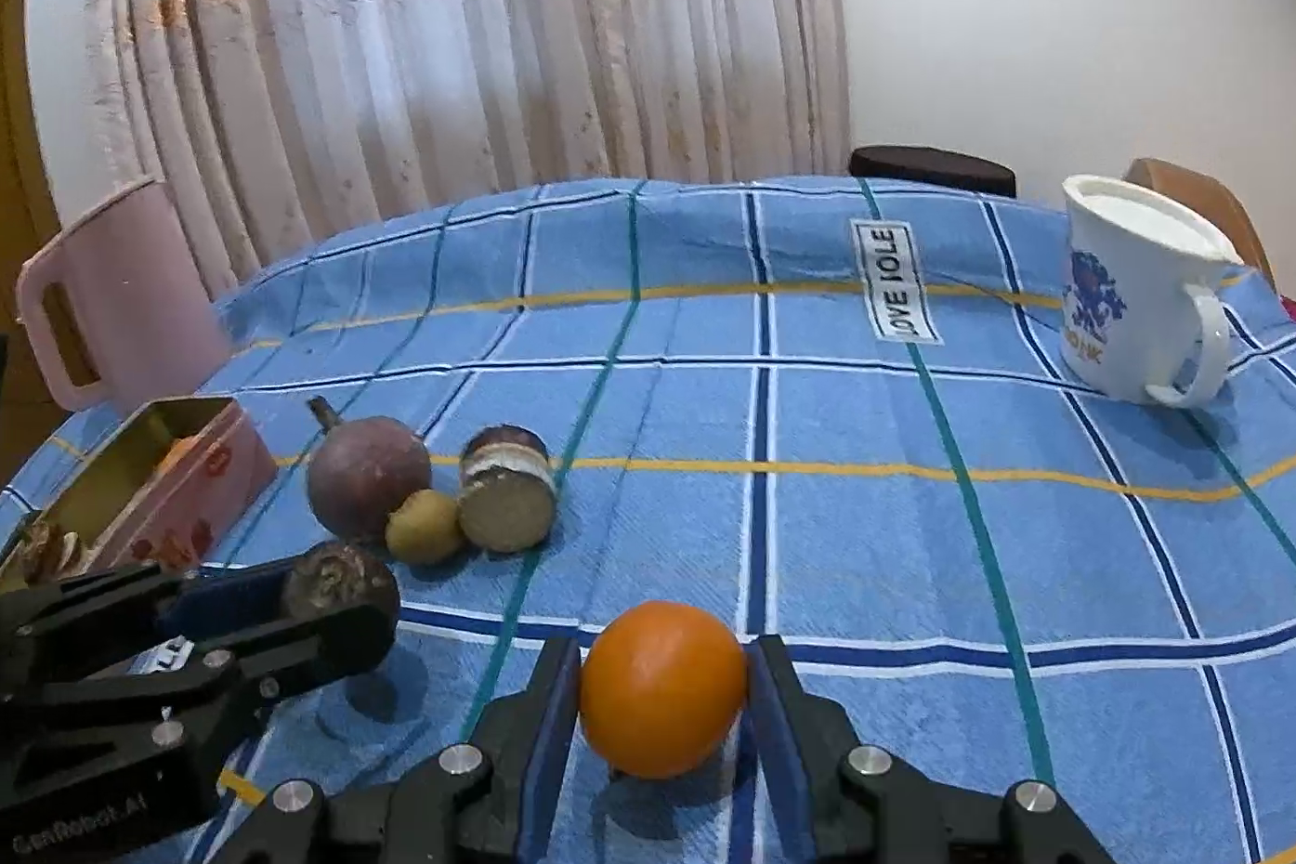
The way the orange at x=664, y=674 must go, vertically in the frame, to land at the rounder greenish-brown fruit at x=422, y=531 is up.
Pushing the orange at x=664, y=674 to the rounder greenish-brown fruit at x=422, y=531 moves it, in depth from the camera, farther
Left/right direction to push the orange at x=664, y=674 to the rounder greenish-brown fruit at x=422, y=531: left.
